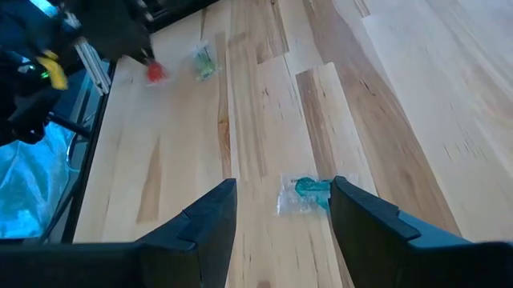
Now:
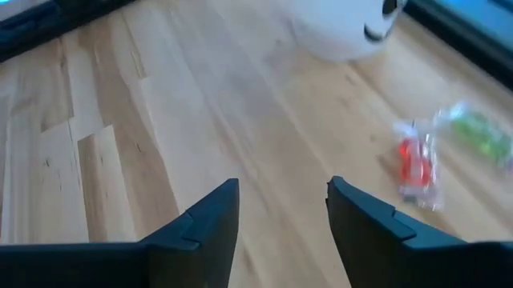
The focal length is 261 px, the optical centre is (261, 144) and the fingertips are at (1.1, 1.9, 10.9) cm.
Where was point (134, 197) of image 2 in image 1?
[366, 135]
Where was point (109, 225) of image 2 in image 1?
[338, 158]
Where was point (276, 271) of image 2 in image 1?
out of view
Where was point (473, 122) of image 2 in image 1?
out of view
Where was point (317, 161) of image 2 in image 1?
out of view
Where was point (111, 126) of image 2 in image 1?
[332, 63]
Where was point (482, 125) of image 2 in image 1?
out of view
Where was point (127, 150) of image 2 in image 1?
[353, 88]
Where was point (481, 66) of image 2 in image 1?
out of view
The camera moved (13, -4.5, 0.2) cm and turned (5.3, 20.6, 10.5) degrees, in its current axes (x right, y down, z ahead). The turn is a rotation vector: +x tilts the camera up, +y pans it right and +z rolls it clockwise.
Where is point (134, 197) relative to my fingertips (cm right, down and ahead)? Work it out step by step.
Match in image 1: (366, 135)
Lens distortion: small
Without the rotation = (366, 135) rotated by (-5.3, -20.6, -10.5) degrees = (266, 150)
Parallax in x = 266 − 134 = 132 px
Pixels from centre = 266 − 261 = 5 px
Depth = (focal length × move right − pixels from centre × move ahead) / parallax = (261 × 13 − 5 × 0.2) / 132 = (3393 − 1) / 132 = 3392 / 132 = 25.7 cm
Right of the camera = (x − centre x) × depth / focal length = (134 − 261) × 25.7 / 261 = -12.5 cm
Down from the camera = (y − centre y) × depth / focal length = (197 − 144) × 25.7 / 261 = 5.2 cm
From the fingertips = (right, down, depth) − fingertips = (-12.5, 5.2, 25.7) − (1.1, 1.9, 10.9) = (-13.6, 3.3, 14.8) cm
If I closed now, would that point be between the fingertips? no
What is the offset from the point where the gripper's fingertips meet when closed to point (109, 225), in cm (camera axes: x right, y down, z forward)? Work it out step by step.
Match in image 1: (338, 158)
Lens distortion: small
Without the rotation = (338, 158) rotated by (-5.3, -20.6, -10.5) degrees = (246, 176)
Parallax in x = 246 − 109 = 137 px
Pixels from centre = 246 − 261 = -15 px
Depth = (focal length × move right − pixels from centre × move ahead) / parallax = (261 × 13 − (-15) × 0.2) / 137 = (3393 − (-3)) / 137 = 3396 / 137 = 24.8 cm
Right of the camera ≈ -14.7 cm
Down from the camera ≈ 7.8 cm
From the fingertips = (right, down, depth) − fingertips = (-14.7, 7.8, 24.8) − (1.1, 1.9, 10.9) = (-15.8, 5.9, 13.9) cm
If I closed now, would that point be between the fingertips? no
